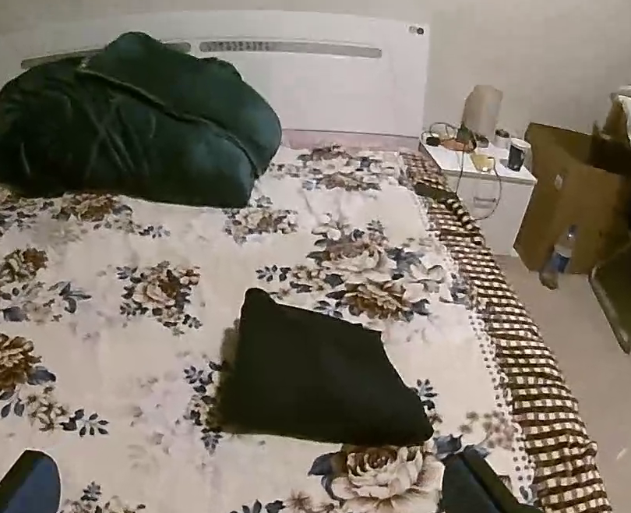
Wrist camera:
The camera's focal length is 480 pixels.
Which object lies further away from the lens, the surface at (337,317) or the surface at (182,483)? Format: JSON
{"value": "surface at (337,317)"}
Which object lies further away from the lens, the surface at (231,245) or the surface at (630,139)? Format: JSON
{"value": "surface at (630,139)"}
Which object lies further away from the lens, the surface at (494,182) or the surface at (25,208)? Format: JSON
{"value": "surface at (494,182)"}
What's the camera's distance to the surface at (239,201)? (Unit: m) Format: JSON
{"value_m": 1.33}
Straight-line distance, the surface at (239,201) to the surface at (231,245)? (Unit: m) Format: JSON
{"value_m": 0.20}
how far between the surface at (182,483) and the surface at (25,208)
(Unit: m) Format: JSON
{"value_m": 0.98}
